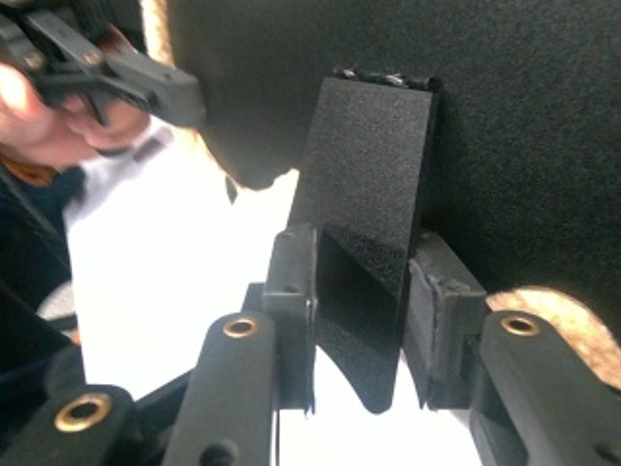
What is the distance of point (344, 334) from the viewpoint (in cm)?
9.4

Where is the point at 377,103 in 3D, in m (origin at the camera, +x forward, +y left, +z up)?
(0.099, -0.016, 0.030)

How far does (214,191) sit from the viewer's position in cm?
21.8

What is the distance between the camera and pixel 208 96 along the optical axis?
184mm

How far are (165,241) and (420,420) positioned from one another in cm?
15.7

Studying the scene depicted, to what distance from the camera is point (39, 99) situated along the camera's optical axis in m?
0.190

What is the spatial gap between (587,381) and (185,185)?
21.7 cm

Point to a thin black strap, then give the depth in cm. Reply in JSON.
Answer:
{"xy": [369, 224], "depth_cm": 9.7}

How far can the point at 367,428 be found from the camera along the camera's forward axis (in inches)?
4.75

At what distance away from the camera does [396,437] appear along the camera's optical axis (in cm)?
11.5

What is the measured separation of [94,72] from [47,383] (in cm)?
26.0

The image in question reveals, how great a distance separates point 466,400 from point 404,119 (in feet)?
0.196

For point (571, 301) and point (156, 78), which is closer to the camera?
point (571, 301)

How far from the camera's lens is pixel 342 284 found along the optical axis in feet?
0.324

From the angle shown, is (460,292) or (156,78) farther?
(156,78)

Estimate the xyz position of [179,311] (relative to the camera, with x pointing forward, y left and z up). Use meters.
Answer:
(0.189, 0.059, -0.035)

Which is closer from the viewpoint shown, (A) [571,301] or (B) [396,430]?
(A) [571,301]

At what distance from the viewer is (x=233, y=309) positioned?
6.75 inches
